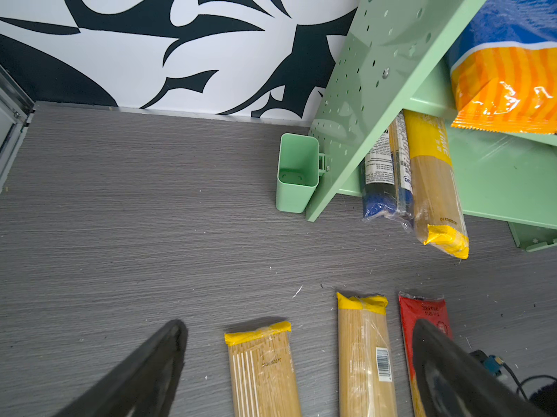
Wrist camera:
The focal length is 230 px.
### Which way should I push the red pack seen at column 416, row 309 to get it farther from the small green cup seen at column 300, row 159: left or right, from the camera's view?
right

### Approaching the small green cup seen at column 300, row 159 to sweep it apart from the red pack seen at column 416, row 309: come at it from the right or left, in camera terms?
right

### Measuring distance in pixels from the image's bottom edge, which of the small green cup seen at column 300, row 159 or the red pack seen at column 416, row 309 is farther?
the small green cup

